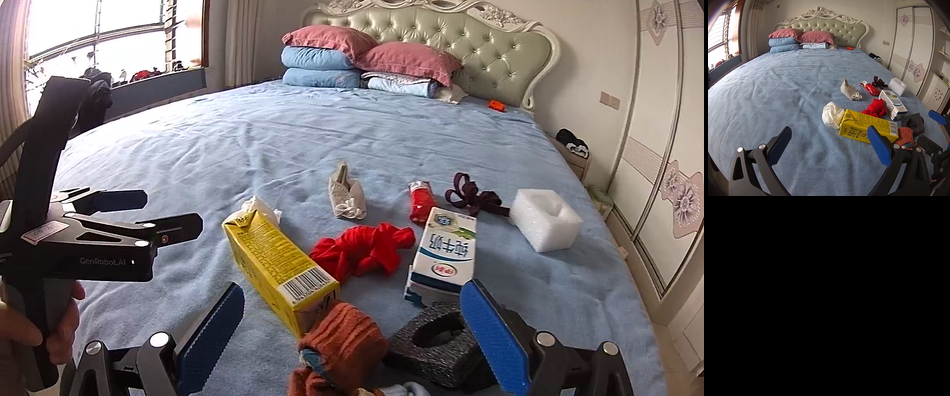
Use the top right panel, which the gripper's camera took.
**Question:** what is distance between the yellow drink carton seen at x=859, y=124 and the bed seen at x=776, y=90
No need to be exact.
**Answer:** 32cm

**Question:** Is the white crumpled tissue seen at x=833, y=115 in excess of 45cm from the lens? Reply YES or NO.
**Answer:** NO

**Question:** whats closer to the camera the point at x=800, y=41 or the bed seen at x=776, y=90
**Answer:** the bed seen at x=776, y=90

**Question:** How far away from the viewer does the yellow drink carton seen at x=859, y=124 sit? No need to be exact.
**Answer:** 16cm

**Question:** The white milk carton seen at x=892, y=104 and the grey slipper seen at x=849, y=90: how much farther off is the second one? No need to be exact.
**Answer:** 6cm

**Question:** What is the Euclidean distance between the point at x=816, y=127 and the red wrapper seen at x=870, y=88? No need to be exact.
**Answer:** 25cm

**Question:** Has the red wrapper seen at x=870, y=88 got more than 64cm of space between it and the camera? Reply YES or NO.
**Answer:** NO

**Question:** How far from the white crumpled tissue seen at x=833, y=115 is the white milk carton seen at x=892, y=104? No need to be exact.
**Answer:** 18cm

